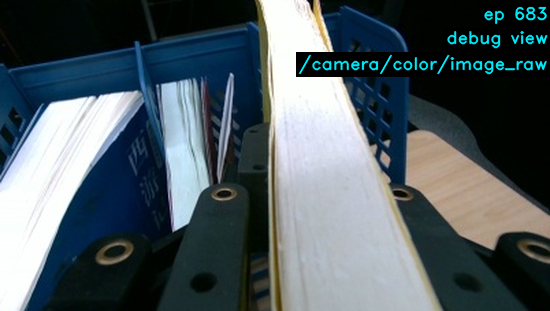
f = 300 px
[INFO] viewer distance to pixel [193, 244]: 6 cm.
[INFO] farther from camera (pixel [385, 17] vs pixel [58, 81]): Pixel [385, 17].
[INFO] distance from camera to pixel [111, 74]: 21 cm.
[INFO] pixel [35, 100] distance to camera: 20 cm.
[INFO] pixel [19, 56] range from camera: 143 cm.
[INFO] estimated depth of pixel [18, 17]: 128 cm.
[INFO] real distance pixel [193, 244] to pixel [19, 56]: 190 cm.
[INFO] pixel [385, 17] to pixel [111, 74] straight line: 135 cm.
